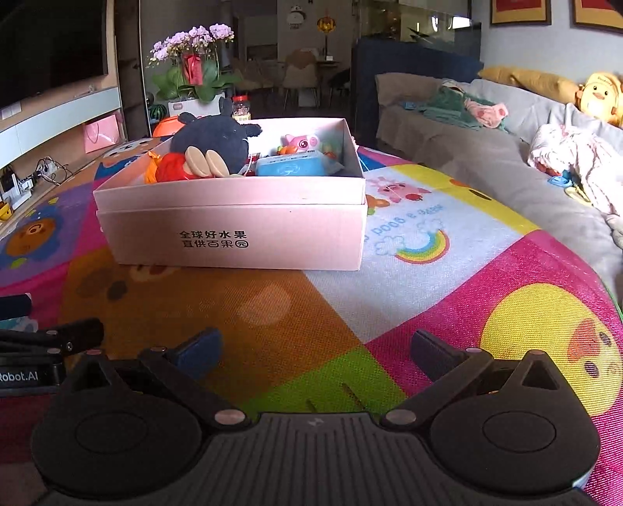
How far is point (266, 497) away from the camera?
0.034 meters

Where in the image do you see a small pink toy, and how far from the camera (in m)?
[302, 142], 0.301 m

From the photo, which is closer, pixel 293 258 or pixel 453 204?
pixel 293 258

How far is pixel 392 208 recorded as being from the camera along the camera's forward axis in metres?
0.264

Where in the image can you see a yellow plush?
(598, 97)

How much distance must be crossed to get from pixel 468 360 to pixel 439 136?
42.35 inches

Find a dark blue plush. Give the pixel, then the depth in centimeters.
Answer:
(212, 140), 23.8 centimeters

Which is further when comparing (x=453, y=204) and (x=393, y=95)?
(x=393, y=95)

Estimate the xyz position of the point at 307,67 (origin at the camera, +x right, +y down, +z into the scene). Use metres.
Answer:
(-0.101, -2.400, 2.979)

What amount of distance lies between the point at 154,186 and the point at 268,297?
0.341 ft

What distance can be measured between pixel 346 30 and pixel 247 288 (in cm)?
502.0

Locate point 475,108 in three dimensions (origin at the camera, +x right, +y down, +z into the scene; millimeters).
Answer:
(781, -757, 1111)

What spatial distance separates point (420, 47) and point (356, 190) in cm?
207.9

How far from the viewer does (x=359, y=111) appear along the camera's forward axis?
181.0cm

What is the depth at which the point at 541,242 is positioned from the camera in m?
0.213

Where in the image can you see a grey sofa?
(487,156)

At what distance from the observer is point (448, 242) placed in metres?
0.219

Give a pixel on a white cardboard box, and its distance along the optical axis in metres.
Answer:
[234, 238], 0.183 metres

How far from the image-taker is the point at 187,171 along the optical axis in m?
0.171

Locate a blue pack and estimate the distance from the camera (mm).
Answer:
(296, 167), 230 mm

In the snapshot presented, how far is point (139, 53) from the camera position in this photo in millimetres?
1801

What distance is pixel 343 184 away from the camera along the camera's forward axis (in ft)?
0.524

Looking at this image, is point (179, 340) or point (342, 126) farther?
point (342, 126)
